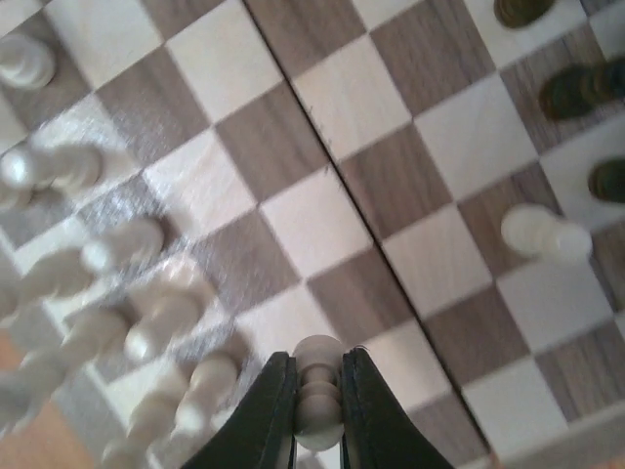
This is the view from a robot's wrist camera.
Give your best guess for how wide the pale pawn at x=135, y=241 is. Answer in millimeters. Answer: 13mm.
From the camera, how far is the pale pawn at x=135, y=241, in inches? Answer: 4.8in.
